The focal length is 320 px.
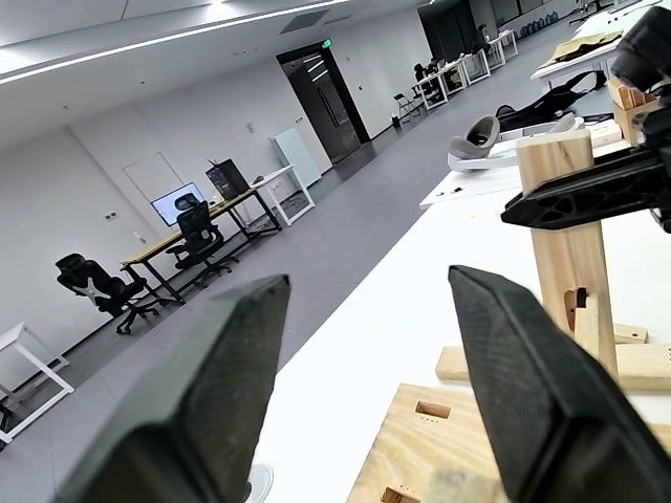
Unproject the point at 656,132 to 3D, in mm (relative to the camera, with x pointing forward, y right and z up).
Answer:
(152, 152, 67)

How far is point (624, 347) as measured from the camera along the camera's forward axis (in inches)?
10.56

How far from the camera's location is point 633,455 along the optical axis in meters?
0.04

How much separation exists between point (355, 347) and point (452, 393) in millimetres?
201

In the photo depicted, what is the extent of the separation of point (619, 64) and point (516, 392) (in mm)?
192

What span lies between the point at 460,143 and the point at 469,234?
352 millimetres

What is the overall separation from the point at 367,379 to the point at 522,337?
1.225ft

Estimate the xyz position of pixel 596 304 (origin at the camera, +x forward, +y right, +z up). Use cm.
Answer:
(19.2, 15.0, -2.1)

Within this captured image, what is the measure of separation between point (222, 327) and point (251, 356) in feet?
0.04

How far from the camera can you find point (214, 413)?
6.1 cm

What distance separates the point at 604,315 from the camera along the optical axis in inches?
7.81

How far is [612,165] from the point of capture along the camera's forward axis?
158 mm

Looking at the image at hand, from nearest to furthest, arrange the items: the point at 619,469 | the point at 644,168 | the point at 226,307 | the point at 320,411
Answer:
the point at 619,469, the point at 226,307, the point at 644,168, the point at 320,411

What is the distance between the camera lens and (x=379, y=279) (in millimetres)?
600

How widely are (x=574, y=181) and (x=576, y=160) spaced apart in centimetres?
1.2

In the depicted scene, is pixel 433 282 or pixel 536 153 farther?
pixel 433 282

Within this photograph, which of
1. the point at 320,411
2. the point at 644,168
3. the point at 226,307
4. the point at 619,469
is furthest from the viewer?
the point at 320,411

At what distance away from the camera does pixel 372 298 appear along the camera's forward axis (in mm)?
558

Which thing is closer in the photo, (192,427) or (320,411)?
(192,427)

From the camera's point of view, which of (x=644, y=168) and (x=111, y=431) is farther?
(x=644, y=168)

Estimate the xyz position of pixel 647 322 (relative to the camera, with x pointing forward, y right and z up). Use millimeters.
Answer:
(298, 285, -51)

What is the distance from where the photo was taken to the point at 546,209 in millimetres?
174

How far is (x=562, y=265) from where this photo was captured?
196 millimetres
